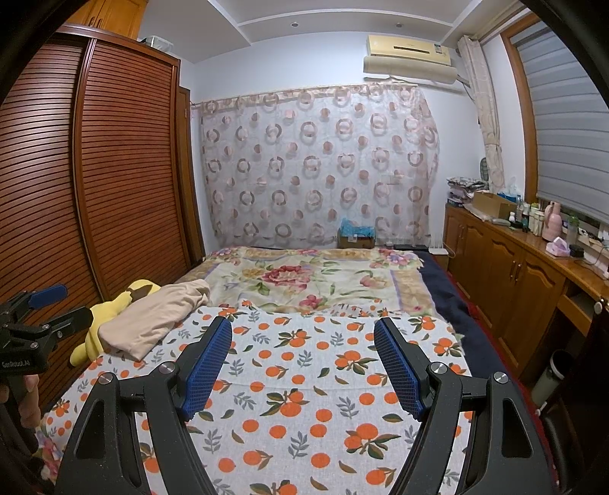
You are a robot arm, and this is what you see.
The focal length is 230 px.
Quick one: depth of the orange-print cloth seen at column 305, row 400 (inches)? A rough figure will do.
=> 11
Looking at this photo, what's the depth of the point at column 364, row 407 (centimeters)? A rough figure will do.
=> 26
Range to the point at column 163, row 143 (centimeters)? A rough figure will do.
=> 106
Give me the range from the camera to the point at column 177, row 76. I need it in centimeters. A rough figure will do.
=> 100
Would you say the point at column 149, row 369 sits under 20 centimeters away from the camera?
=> nope
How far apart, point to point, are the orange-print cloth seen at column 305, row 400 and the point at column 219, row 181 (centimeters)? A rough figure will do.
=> 226
